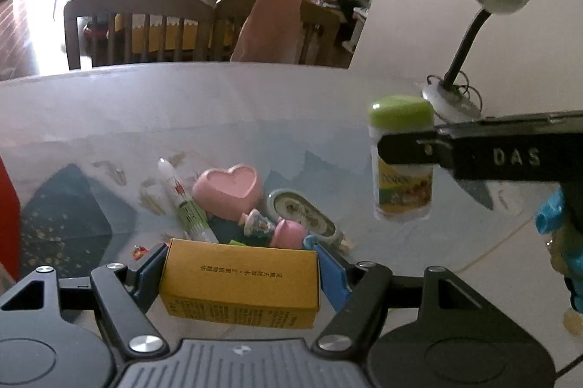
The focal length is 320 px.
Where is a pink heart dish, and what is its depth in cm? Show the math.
Position in the image: (231, 193)
Edge pixels: (223, 169), (232, 220)
Size in the image = sqrt((232 - 223)^2 + (220 - 169)^2) = 52 px
Physical size ≈ 5.1 cm
Depth = focal length * physical size / size in the image = 320 * 5.1 / 52 = 31.4 cm
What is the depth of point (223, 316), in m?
0.126
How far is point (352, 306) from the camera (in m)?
0.077
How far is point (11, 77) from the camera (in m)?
1.686
